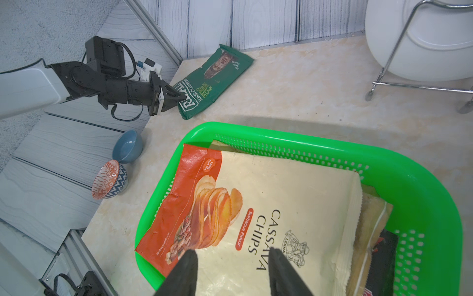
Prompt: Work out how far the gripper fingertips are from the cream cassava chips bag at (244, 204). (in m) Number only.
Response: 0.132

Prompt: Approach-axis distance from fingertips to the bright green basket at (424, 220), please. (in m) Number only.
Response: 0.053

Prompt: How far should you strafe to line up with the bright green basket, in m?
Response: right 0.178

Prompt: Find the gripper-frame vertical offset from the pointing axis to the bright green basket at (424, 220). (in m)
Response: down 0.029

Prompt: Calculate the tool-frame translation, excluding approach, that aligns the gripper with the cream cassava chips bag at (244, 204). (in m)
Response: right 0.013, down 0.066

